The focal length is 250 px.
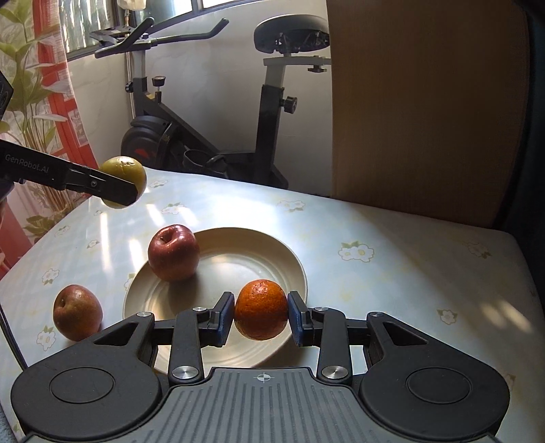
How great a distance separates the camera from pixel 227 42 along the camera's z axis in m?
0.836

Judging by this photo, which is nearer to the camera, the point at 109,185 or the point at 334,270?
the point at 109,185

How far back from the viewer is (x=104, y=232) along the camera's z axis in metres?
0.410

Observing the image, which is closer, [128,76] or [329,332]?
[329,332]

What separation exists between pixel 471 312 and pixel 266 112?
72.4 centimetres

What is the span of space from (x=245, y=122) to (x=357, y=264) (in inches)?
38.39

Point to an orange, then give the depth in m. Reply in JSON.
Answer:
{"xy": [261, 309], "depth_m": 0.126}

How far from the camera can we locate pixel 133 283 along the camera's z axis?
10.67 inches

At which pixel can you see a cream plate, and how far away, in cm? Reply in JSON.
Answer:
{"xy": [300, 269], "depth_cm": 26.0}

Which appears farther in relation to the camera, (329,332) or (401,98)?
(401,98)

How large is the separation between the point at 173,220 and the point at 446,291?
0.414 meters

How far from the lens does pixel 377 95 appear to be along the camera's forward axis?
0.971ft

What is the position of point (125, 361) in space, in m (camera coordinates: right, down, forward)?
(-0.038, 0.034, 0.057)

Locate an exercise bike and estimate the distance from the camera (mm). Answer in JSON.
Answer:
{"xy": [268, 125], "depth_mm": 738}

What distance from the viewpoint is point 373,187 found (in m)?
0.392

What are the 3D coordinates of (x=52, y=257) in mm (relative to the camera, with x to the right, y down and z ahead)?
(-408, 38, 371)

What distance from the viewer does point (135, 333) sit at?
7.4cm

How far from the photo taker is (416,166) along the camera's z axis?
333 millimetres

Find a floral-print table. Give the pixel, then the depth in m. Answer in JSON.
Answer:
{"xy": [409, 259], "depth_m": 0.284}

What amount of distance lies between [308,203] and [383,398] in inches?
14.76

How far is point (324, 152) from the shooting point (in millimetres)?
1017
